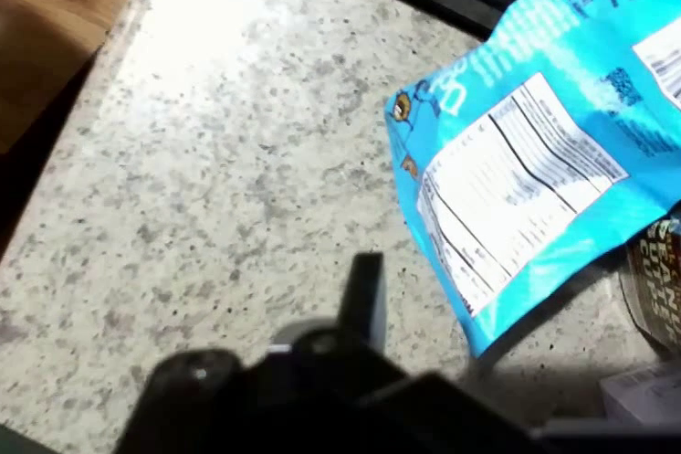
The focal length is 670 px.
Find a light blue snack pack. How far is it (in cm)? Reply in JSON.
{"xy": [543, 143], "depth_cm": 27.4}
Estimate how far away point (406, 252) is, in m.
0.357
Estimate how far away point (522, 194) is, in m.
0.276
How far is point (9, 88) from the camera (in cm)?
112.0
